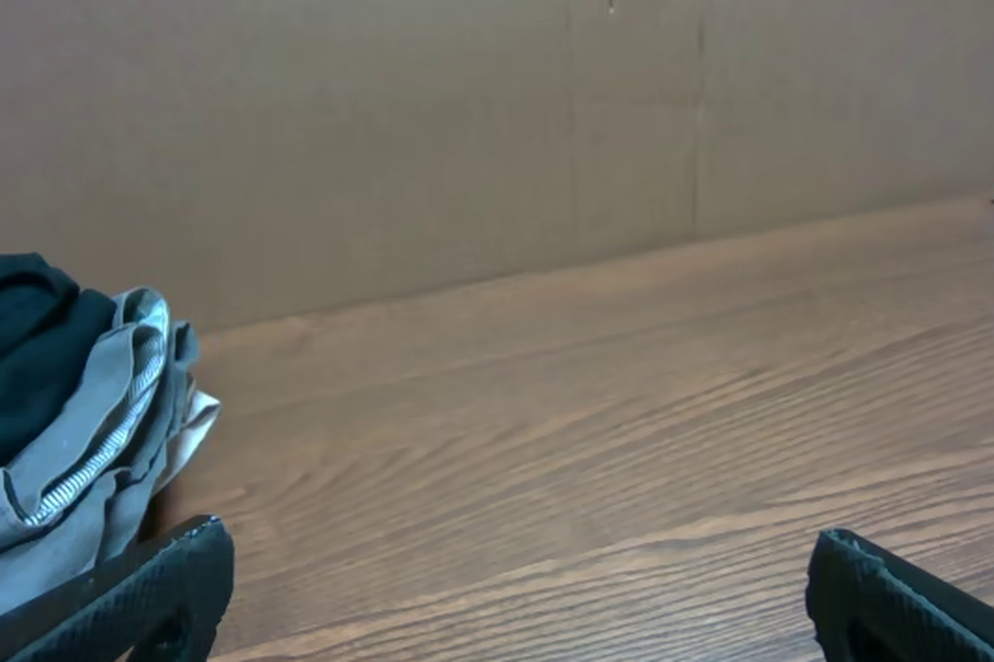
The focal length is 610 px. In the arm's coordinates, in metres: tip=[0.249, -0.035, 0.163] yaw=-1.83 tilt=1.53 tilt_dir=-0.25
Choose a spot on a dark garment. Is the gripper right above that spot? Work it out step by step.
Dark garment: at (13, 325)
Going straight down, the gripper lands: below the image
Error right in the image ≈ -0.294 m
Error up in the image ≈ 0.231 m
Image right, in the arm's axes = (cos(yaw), sin(yaw)) = (cos(-1.83), sin(-1.83)) = (-0.256, -0.967)
Image up, in the arm's axes = (-sin(yaw), cos(yaw)) = (0.967, -0.256)
Move = error right * image right + error up * image up = -0.294 * (-0.256, -0.967) + 0.231 * (0.967, -0.256) = (0.299, 0.225) m
Goal = tip + move = (0.249, -0.035) + (0.299, 0.225) = (0.548, 0.190) m
Length of the move = sqrt(0.299^2 + 0.225^2) = 0.374 m
Lined up (within 0.02 m)? 0.374 >= 0.02, so no
